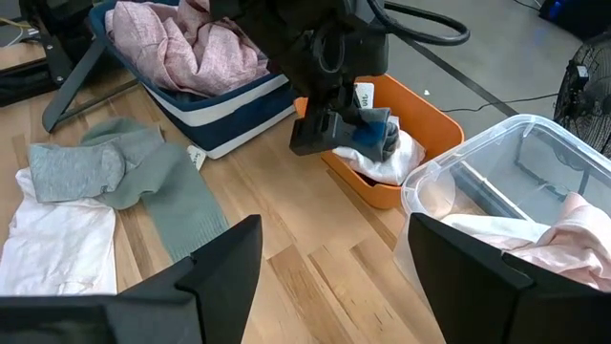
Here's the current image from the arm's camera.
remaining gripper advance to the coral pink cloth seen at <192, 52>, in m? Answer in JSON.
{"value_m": 0.313}
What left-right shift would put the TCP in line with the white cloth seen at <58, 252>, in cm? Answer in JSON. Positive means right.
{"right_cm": -31.6}
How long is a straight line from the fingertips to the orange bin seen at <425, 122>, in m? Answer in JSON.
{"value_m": 0.360}
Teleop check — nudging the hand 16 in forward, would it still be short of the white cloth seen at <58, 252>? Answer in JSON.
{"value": false}
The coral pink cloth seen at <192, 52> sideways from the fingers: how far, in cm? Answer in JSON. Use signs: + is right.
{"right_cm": -15.9}
